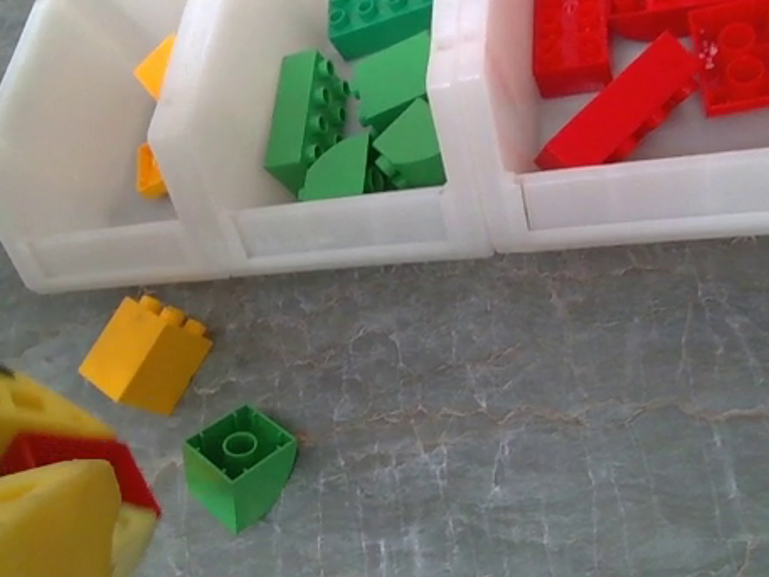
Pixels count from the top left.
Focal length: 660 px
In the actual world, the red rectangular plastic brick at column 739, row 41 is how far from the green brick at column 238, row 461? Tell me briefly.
About 24.9 cm, straight-line.
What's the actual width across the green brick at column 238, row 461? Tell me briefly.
About 4.0 cm, judging by the image.
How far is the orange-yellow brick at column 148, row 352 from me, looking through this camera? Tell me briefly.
27.9 cm from the camera.
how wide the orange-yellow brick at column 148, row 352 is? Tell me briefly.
Close to 4.3 cm.
